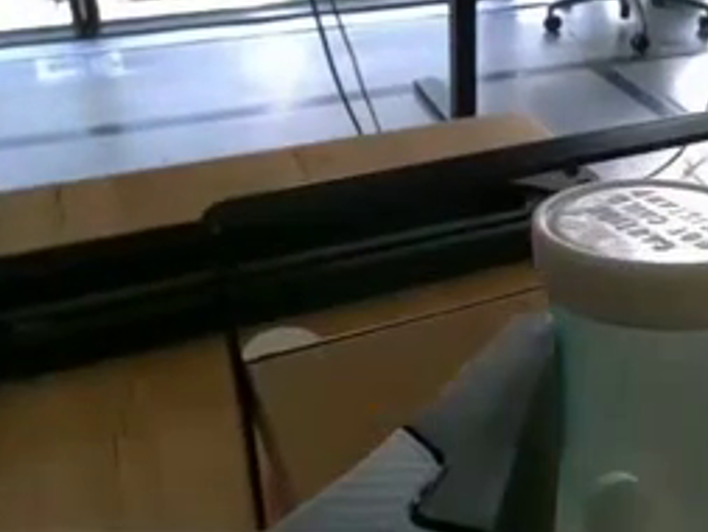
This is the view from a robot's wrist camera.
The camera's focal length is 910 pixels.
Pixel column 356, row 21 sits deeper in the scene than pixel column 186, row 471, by 9.9 feet.
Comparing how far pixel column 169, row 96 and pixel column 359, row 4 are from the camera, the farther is pixel column 359, row 4.
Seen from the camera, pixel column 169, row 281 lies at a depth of 1.5 feet.
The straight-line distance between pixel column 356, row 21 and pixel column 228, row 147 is 3.5 feet.
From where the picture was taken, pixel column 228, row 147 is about 8.3 feet away.
